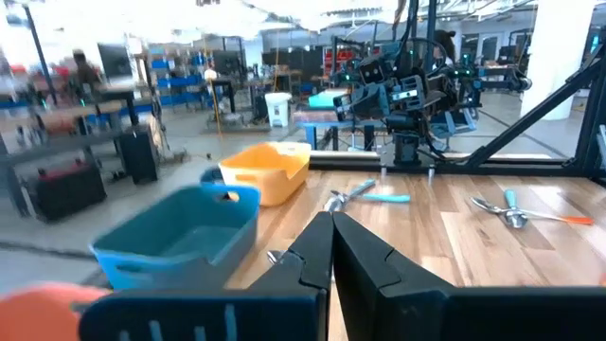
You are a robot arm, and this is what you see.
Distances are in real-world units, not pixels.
Going straight from the point at (62, 194) to the point at (360, 327) covers 10.5 feet.
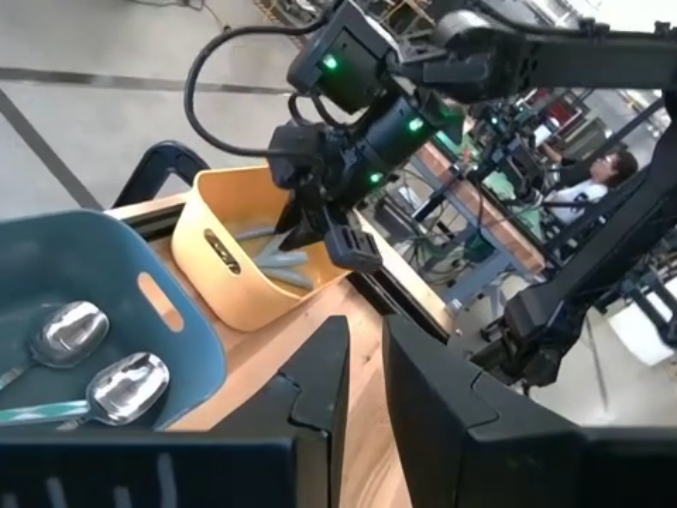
Going straight from the point at (360, 326) to the point at (523, 143) covers 4.0 feet.
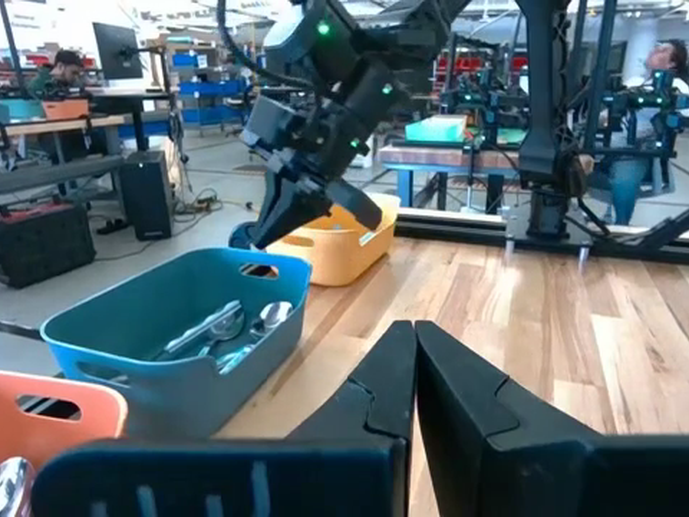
Going straight from the point at (134, 398) to the point at (350, 69) covers 1.1 feet.
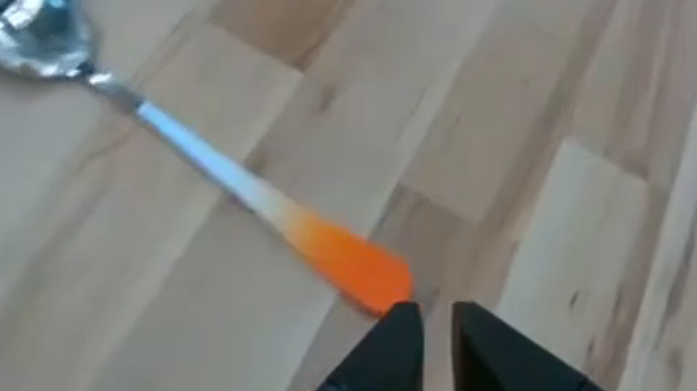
Going straight from the point at (314, 259) to the point at (429, 51) covers 0.3 feet.
